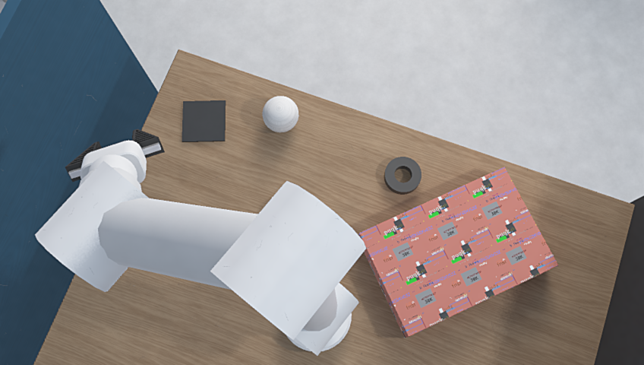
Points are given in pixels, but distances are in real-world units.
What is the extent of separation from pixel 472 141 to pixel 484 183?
0.956m

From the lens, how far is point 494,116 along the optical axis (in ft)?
6.930

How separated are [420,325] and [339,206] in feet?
0.848

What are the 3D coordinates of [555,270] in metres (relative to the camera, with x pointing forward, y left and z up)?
(1.183, -0.414, -0.156)

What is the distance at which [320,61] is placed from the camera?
2.166 metres

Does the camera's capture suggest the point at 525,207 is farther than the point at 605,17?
No

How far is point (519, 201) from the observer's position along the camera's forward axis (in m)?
1.156

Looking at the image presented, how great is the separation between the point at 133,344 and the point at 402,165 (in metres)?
0.570

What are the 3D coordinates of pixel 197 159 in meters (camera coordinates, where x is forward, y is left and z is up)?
(1.241, 0.231, 0.043)

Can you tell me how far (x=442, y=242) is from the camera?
1139mm

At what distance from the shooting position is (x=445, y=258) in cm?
113.2

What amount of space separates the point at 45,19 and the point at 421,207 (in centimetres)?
70.1

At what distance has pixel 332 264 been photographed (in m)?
0.546

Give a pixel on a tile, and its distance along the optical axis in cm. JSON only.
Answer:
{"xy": [203, 121], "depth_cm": 125.5}

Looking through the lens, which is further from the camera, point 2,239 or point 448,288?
point 2,239

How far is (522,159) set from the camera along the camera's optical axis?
207.5cm

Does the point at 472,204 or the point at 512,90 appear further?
the point at 512,90

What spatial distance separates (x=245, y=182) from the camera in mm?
1229
